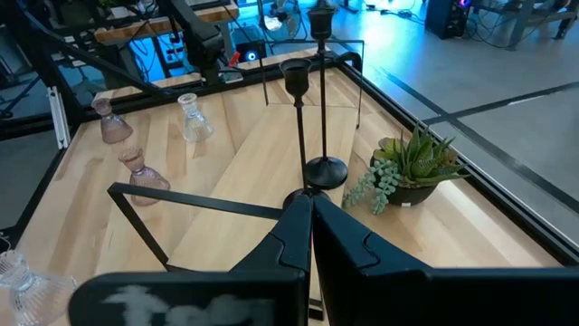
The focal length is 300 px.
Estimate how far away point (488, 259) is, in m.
0.373
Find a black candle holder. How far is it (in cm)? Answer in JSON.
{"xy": [292, 72], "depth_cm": 34.7}
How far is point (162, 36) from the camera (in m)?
1.684
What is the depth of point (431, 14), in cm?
339.5
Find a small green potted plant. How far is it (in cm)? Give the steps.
Position in the image: (412, 164)
Opposite edges: (353, 187), (454, 152)
Apparent size = √((454 - 353)² + (187 - 152)²) = 107 px
True size ≈ 14.8 cm
Depth = focal length · true size / apparent size = 300 · 14.8 / 107 = 41.5 cm
